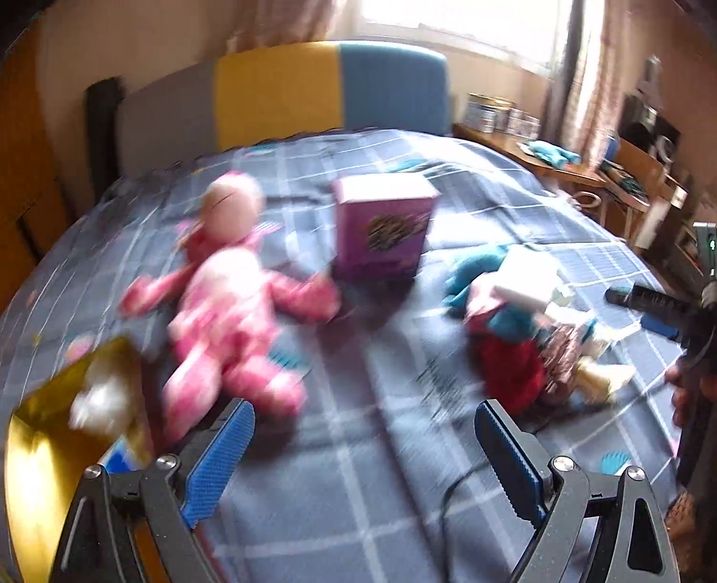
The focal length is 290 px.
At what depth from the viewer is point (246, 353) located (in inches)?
8.53

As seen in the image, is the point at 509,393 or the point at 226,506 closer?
the point at 226,506

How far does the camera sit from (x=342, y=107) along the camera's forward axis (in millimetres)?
760

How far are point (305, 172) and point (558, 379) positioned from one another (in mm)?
587

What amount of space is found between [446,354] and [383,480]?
0.462 feet

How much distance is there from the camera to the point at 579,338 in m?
0.26

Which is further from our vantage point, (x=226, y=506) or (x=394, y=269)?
(x=394, y=269)

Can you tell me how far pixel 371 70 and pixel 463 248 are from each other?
0.69m

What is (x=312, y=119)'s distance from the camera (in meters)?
0.76

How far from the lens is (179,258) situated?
15.68 inches

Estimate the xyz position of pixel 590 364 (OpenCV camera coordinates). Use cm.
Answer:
(22.3, 6.5, 21.0)

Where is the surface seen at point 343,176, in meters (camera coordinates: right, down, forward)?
(-0.031, -0.240, 0.576)

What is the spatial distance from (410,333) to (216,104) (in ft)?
2.78

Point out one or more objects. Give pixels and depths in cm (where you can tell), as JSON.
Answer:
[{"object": "pink spotted plush doll", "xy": [228, 314], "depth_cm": 21.7}, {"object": "purple box", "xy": [383, 233], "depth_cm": 30.4}, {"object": "gold box", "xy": [56, 443]}]

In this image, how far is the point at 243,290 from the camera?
233mm

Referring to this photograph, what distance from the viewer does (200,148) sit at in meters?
0.72

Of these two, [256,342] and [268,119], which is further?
[268,119]

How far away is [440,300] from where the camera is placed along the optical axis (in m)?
0.34
